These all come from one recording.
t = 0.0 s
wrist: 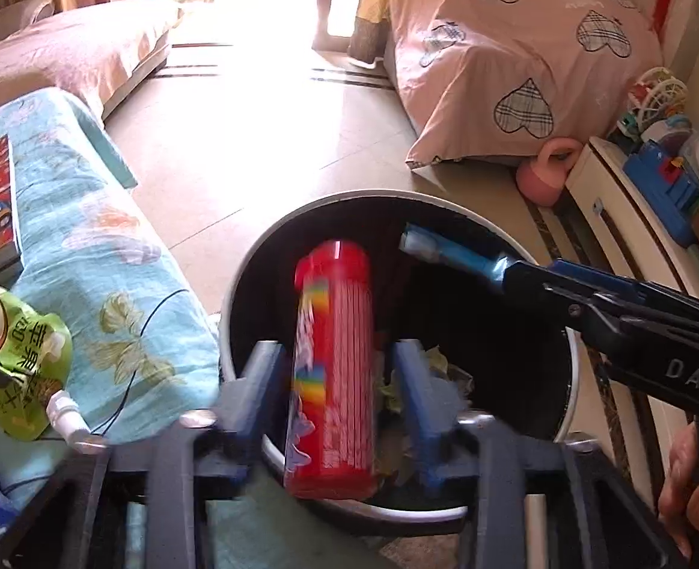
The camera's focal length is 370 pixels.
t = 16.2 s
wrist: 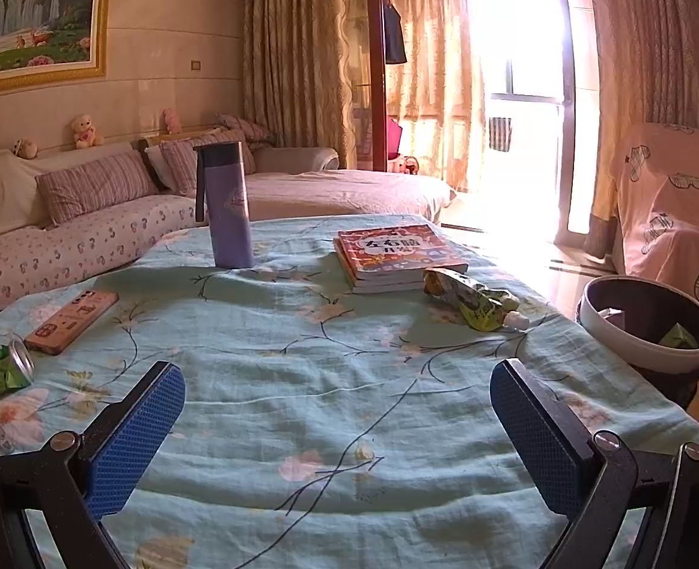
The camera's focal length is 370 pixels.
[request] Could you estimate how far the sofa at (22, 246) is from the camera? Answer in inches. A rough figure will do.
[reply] I'd estimate 45 inches.
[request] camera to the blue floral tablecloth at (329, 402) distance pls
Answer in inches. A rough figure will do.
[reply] Somewhere near 12 inches.
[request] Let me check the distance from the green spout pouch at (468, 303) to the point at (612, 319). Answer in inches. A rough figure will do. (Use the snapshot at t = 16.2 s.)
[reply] I get 7 inches.
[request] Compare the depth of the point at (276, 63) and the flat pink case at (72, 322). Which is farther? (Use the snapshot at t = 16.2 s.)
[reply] I'd go with the point at (276, 63).
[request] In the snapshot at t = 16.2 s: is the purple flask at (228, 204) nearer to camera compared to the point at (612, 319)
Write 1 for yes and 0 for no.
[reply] 0
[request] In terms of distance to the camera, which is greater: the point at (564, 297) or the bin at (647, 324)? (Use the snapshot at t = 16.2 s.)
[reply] Probably the point at (564, 297).
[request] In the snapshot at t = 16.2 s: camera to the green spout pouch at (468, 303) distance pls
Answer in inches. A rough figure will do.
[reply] I'd say 16 inches.
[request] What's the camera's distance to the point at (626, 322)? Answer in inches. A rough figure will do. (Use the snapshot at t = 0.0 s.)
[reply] I'd estimate 4 inches.
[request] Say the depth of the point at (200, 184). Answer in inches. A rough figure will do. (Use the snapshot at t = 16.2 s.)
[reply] Looks like 19 inches.
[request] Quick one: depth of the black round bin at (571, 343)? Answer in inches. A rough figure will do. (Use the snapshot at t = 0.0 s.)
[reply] Estimated at 8 inches.
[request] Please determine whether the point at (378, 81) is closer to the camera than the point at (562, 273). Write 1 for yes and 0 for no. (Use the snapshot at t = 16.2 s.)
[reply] 0
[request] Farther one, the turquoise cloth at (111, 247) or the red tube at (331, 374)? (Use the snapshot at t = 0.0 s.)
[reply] I think the turquoise cloth.
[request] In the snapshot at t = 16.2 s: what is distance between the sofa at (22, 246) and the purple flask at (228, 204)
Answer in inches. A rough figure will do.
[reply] Approximately 56 inches.
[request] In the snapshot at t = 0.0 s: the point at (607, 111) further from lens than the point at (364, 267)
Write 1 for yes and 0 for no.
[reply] 1
